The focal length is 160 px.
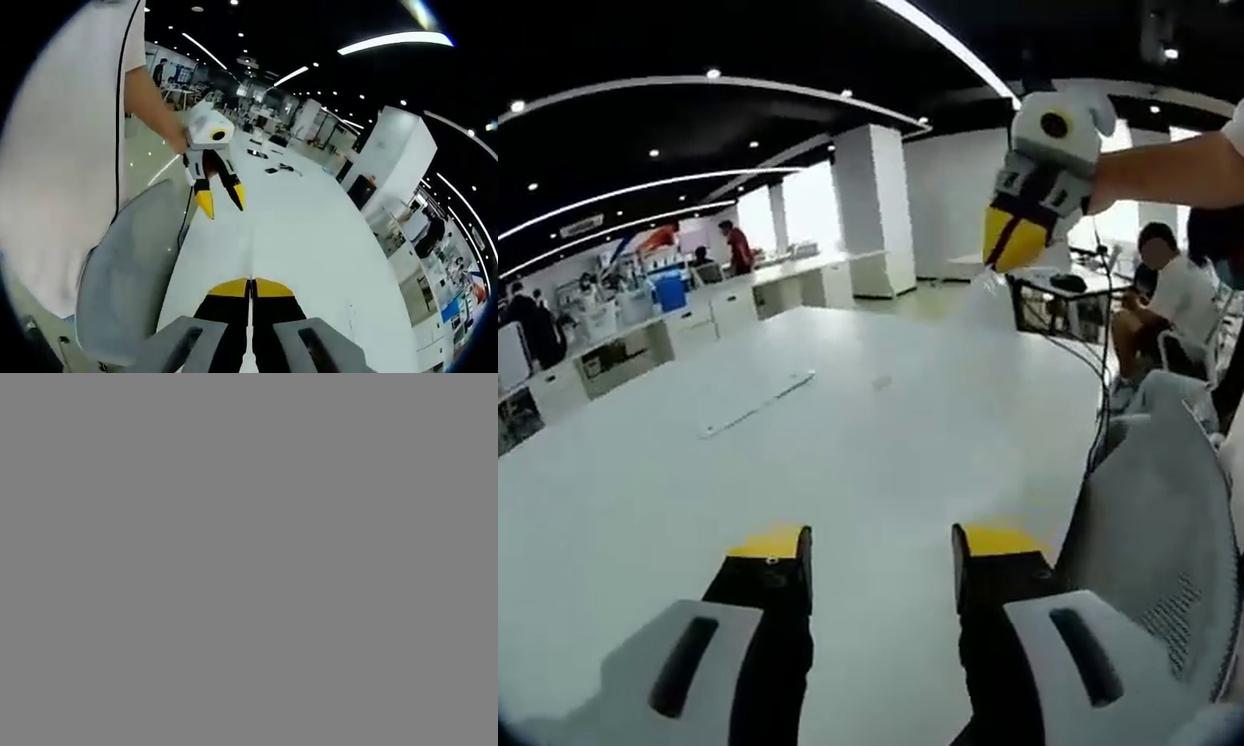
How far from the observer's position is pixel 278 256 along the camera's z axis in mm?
513

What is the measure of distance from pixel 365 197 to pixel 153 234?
2902 mm

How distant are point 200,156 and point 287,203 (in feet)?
1.955

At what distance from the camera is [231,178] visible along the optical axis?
29.0 cm

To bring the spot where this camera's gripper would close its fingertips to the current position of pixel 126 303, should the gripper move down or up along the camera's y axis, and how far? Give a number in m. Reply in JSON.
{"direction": "down", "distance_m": 0.135}

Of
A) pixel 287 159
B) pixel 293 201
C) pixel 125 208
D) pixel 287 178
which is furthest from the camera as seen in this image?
pixel 287 159

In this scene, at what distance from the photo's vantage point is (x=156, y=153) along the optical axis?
8.184 ft

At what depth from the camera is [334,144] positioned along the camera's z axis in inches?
198.13

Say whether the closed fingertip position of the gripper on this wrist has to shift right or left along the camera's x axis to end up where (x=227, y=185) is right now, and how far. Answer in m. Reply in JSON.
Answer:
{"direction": "left", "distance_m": 0.050}

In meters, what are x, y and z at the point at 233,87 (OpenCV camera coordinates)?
(-0.524, -3.764, 4.577)

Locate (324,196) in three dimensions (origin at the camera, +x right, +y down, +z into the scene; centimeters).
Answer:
(52.9, -2.1, 108.2)

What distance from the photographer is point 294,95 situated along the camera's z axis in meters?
4.824

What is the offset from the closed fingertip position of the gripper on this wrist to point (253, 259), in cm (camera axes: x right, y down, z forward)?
(0.0, 12.5, 33.6)

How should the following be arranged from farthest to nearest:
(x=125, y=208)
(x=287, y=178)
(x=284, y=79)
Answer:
1. (x=284, y=79)
2. (x=287, y=178)
3. (x=125, y=208)

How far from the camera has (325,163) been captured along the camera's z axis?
522.7 cm

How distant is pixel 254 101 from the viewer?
5.011 metres

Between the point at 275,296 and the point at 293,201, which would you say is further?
the point at 293,201

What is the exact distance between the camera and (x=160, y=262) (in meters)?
0.339

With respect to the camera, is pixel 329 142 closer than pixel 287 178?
No

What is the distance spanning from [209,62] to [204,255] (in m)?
5.723

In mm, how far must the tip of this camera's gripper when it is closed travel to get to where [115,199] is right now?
278

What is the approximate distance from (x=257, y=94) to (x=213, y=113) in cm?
578.2

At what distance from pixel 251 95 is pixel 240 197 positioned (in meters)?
5.820

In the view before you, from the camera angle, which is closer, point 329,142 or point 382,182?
point 382,182

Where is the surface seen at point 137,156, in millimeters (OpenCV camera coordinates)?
(-1880, -717, 2225)

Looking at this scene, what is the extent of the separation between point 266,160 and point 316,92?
5.358 metres

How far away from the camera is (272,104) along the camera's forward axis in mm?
5070
